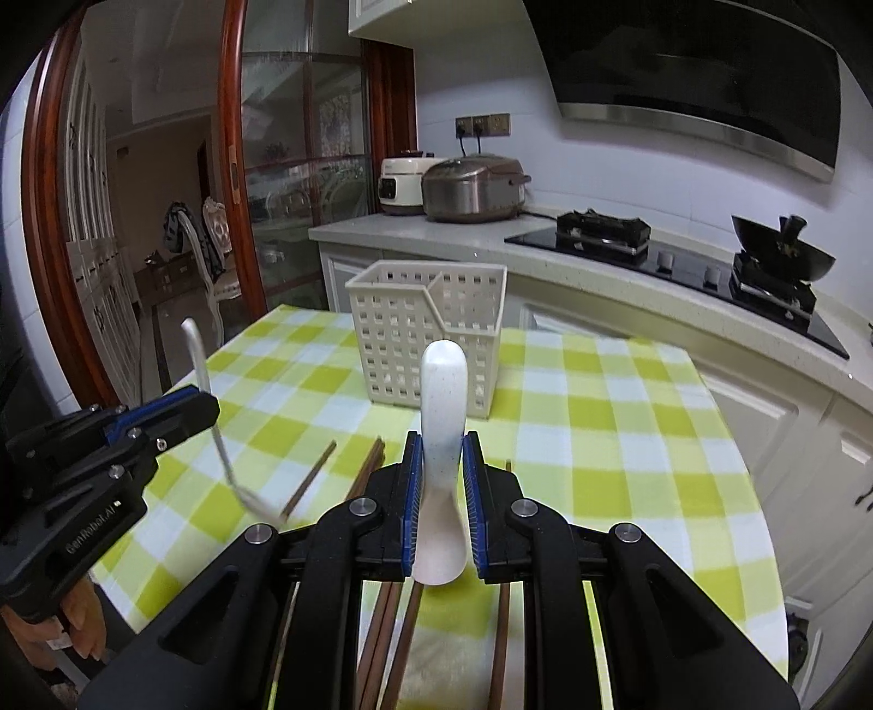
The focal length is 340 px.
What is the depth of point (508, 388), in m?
0.413
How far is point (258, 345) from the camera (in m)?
0.535
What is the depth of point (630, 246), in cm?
64.8
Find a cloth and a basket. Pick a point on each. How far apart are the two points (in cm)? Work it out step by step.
Cloth: pixel (610, 432), depth ~ 33.3 cm
Basket: pixel (404, 304), depth ~ 31.1 cm
Offset in the image plane ~ 25.8 cm
Depth offset = 33.3 - 31.1 = 2.2 cm
Total distance = sqrt(offset in the image plane**2 + depth offset**2) = sqrt(25.8**2 + 2.2**2) = 25.9 cm
